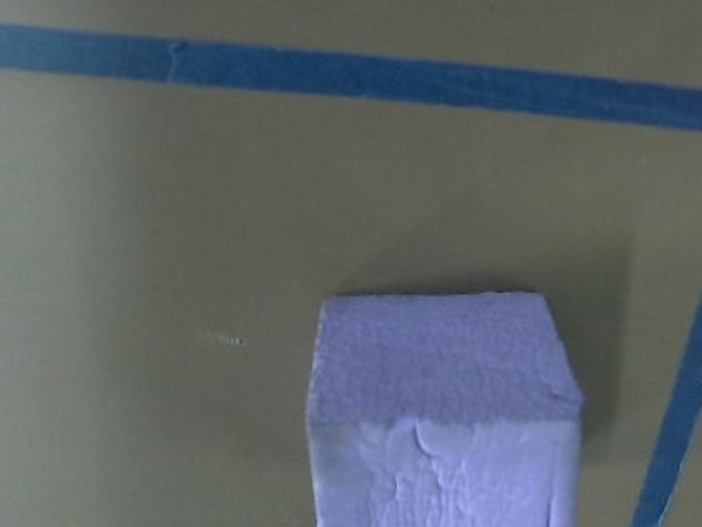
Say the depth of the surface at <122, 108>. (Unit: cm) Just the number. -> 19.6
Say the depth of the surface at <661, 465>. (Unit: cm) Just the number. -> 23.2
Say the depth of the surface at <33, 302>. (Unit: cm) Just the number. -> 21.9
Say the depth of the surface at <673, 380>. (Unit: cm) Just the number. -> 22.0
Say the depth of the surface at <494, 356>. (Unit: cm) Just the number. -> 18.1
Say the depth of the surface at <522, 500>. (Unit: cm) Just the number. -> 16.4
